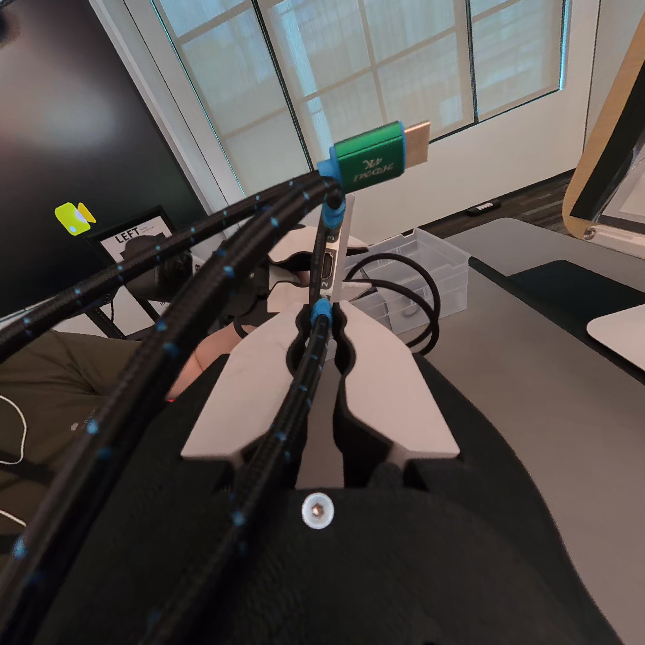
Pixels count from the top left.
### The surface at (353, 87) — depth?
Somewhere near 233.5 cm.

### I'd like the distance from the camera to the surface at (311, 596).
About 4.1 cm from the camera.

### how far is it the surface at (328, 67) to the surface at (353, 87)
That's roughly 25.3 cm.

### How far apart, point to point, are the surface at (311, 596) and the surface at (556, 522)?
That's roughly 29.0 cm.

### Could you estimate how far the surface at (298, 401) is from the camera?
About 7.7 cm from the camera.

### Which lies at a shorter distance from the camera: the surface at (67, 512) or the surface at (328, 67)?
Looks like the surface at (67, 512).

